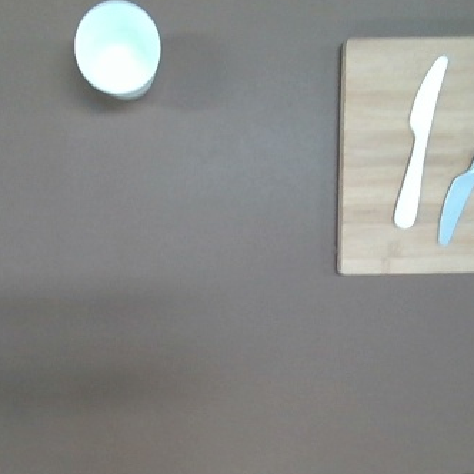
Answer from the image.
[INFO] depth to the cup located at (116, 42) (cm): 49.9
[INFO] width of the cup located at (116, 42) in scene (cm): 7.7
